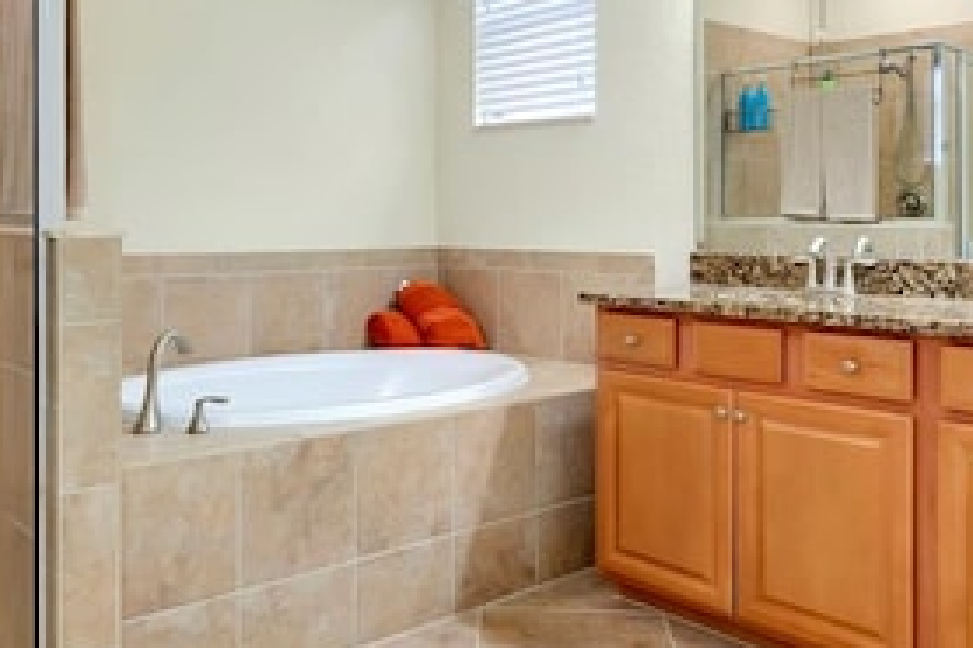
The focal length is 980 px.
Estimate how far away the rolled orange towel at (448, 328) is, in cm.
361.1
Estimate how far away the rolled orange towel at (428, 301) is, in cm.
369.9
